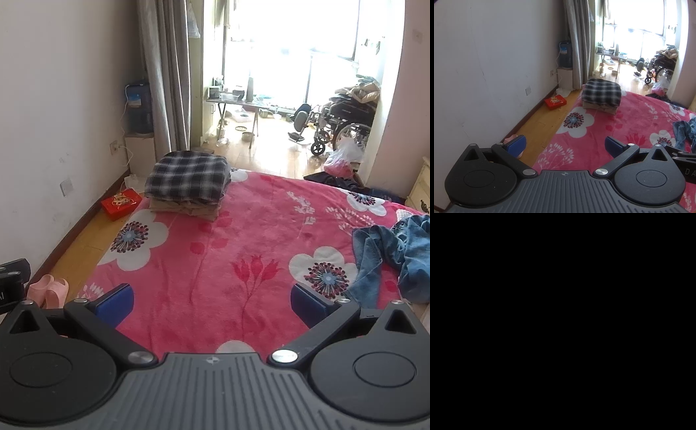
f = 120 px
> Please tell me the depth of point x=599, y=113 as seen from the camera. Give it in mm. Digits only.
737
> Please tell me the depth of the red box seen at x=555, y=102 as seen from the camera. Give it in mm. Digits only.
1549
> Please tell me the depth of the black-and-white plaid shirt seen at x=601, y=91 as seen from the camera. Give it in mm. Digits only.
742
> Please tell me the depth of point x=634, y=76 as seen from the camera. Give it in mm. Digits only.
2288
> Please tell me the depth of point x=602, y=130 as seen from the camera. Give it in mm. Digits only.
632
